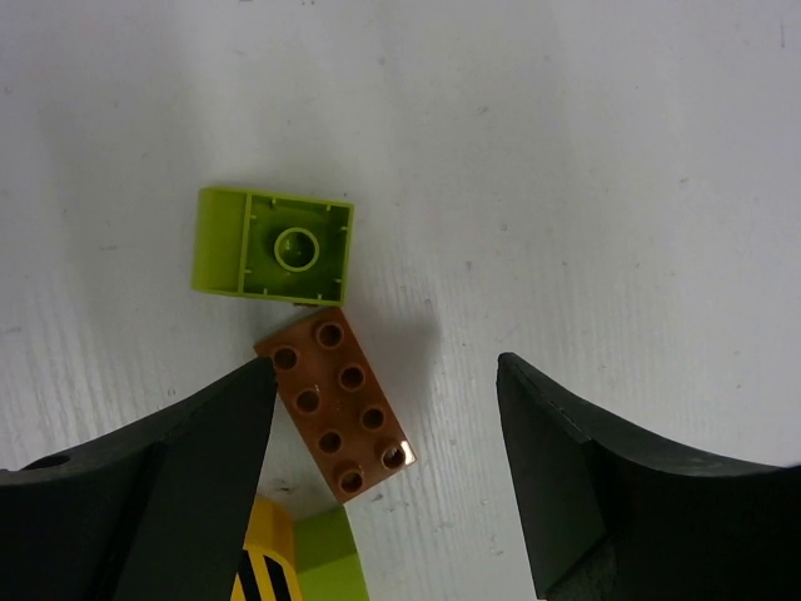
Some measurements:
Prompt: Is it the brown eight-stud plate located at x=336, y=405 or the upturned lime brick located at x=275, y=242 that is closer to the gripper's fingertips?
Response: the brown eight-stud plate

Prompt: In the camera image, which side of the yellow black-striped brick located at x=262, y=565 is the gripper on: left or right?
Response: right

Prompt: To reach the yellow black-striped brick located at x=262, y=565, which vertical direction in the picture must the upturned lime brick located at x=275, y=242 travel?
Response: down

